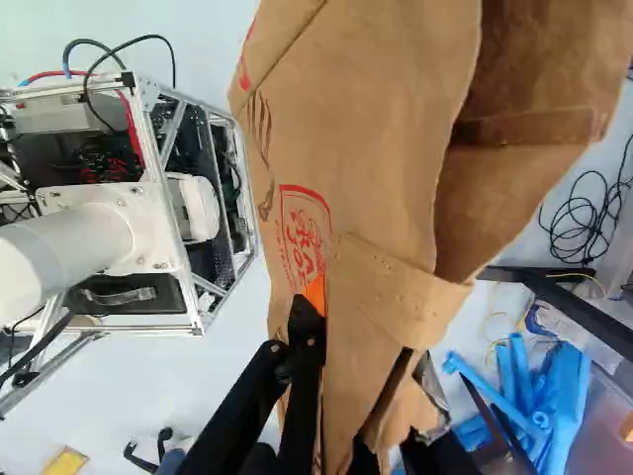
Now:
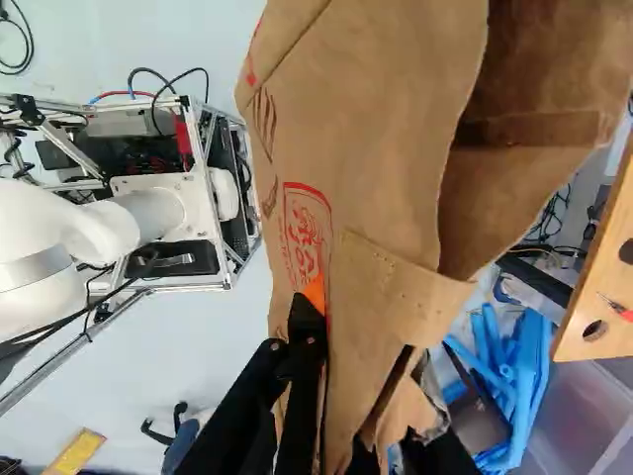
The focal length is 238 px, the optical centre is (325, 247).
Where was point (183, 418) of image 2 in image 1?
[167, 446]
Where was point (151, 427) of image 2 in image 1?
[135, 453]
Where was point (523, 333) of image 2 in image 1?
[557, 369]
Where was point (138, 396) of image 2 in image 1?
[120, 419]
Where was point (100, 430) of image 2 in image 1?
[82, 450]
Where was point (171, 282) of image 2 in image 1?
[128, 323]
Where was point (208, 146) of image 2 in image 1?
[169, 145]
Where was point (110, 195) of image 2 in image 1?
[39, 211]
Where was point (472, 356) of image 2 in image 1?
[495, 392]
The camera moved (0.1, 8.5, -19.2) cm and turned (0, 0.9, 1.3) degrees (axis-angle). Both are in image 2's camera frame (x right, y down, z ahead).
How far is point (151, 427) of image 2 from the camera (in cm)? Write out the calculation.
In image 1: (135, 453)
Lens distortion: too large to triangulate
Depth by eye ≈ 179.8 cm
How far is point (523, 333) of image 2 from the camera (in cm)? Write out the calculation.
In image 1: (557, 369)
Lens distortion: too large to triangulate
Depth by eye ≈ 135.8 cm
